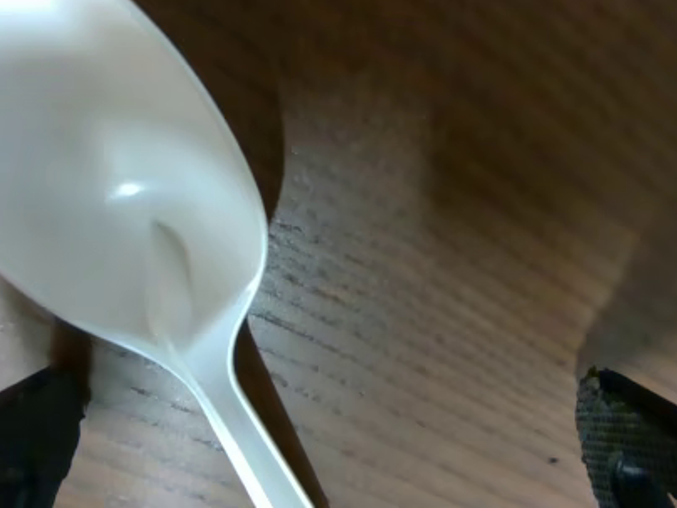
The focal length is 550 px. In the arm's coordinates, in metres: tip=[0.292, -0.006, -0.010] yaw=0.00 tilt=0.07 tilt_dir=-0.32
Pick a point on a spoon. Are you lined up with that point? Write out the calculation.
Spoon: pixel (71, 148)
Going straight down, the gripper lands at: (316, 386)
Error right in the image ≈ -0.031 m
Error up in the image ≈ 0.049 m
Image right, in the arm's axes = (cos(yaw), sin(yaw)) = (cos(0.00), sin(0.00)) = (1.000, 0.000)
Image up, in the arm's axes = (-sin(yaw), cos(yaw)) = (0.000, 1.000)
Move = error right × image right + error up × image up = -0.031 × (1.000, 0.000) + 0.049 × (0.000, 1.000) = (-0.031, 0.049) m
Target = tip + move = (0.292, -0.006) + (-0.031, 0.049) = (0.261, 0.043) m
Length of the move = √((-0.031)² + 0.049²) = 0.058 m
Lined up (within 0.02 m)? 0.058 ≥ 0.02, so no
